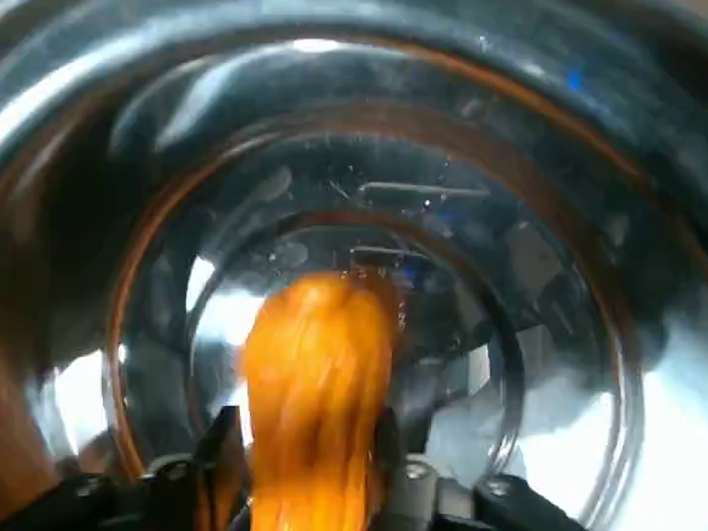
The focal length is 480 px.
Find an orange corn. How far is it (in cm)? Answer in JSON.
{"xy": [309, 369], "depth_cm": 12.9}
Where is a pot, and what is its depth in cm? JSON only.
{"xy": [529, 150], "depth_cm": 17.3}
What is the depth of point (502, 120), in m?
0.169
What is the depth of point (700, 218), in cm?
14.2
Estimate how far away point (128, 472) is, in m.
0.195
